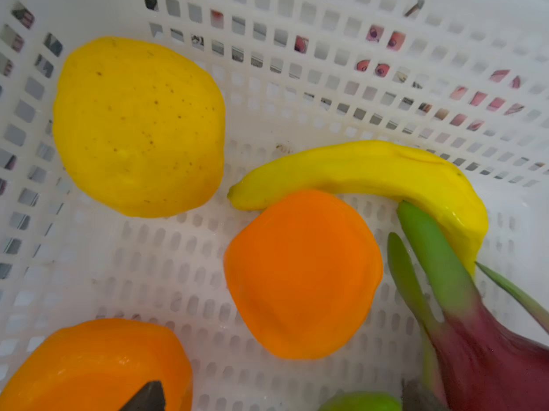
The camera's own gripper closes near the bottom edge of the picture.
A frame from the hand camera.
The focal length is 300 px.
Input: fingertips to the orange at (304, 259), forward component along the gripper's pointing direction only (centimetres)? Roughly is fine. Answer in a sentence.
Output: Depth-wise, along the approach, the orange at (304, 259) lies in front of the fingers by 5 centimetres.
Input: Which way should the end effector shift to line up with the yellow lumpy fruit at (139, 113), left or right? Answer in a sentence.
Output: To center on the yellow lumpy fruit at (139, 113), the arm must translate left.
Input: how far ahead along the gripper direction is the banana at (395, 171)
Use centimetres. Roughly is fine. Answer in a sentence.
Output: Depth-wise, along the approach, the banana at (395, 171) lies in front of the fingers by 10 centimetres.
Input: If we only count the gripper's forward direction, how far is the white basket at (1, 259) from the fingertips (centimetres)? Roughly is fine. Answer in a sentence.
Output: To be level with the white basket at (1, 259), the gripper must still advance 4 centimetres.
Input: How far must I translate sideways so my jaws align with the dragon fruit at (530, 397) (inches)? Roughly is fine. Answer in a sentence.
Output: The arm's lateral step to align the jaws with the dragon fruit at (530, 397) is 4 inches to the right.
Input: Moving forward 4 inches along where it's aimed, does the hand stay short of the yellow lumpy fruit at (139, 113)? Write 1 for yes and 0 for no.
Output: 0
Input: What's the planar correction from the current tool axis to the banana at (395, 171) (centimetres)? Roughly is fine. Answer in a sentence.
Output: Move the gripper 6 centimetres to the right and 4 centimetres up.
